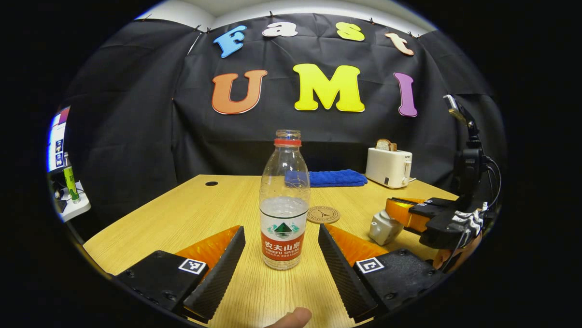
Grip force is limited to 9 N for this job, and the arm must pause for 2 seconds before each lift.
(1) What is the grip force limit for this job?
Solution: 9 N
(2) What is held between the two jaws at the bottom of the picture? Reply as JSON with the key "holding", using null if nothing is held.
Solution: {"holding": null}
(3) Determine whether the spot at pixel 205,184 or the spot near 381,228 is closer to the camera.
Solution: spot near 381,228
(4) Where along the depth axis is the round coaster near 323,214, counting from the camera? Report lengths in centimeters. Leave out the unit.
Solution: 34.4
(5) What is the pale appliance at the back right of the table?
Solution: It is a toaster.
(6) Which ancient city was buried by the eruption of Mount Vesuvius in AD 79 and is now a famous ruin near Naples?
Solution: Pompeii was buried by that eruption.
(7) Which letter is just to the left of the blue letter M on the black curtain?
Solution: The M is yellow, not blue, and the letter to its left is a U.
